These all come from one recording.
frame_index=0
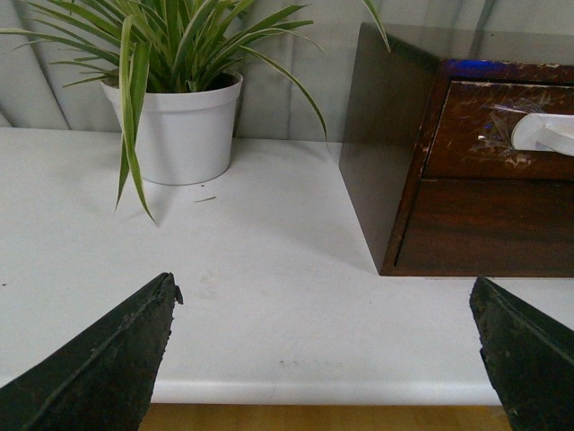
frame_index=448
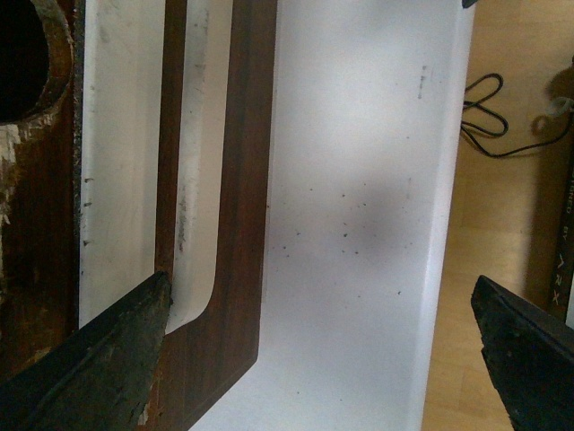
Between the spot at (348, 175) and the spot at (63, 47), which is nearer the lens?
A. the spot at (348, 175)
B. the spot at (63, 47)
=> B
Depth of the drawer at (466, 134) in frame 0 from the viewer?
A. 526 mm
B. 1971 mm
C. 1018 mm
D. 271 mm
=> D
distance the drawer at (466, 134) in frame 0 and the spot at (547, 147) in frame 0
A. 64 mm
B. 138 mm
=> A
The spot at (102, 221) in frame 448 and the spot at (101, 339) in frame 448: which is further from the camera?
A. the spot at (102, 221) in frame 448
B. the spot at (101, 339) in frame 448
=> A
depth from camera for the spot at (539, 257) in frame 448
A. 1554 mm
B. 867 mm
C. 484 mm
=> B
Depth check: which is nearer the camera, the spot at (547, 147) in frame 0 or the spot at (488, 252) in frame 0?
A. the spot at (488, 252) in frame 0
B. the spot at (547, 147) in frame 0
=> B
